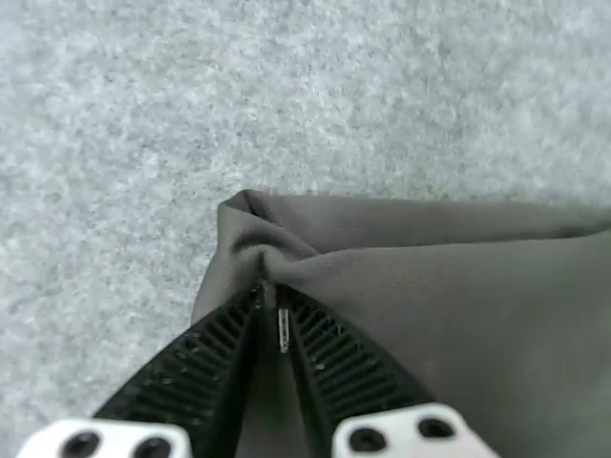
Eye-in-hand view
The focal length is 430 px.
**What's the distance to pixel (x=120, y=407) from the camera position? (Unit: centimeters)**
around 8.1 cm

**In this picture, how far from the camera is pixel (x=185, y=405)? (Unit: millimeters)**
around 82 mm

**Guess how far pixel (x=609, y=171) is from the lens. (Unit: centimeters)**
around 14.0 cm

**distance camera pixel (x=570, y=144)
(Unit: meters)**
around 0.140 m

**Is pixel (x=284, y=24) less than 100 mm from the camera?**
nope

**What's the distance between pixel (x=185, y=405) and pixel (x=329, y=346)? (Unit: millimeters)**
around 34 mm

